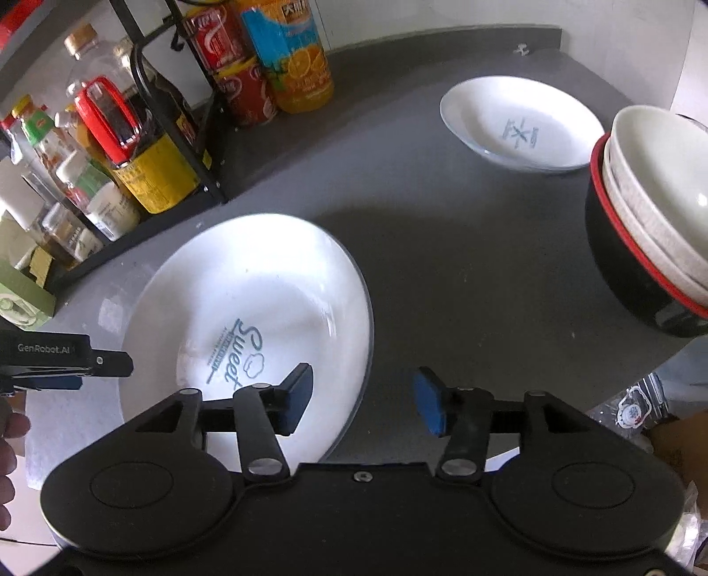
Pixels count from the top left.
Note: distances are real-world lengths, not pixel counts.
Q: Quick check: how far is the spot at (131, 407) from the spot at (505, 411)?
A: 23.9 cm
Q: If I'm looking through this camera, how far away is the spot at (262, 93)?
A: 35.5 cm
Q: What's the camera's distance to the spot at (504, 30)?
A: 36.5 cm
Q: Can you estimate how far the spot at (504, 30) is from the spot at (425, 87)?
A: 21.0 cm
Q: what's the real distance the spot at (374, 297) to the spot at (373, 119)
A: 22.7 cm
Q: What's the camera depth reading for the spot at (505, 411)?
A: 8.0 cm
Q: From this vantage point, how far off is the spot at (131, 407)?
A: 18.6 cm
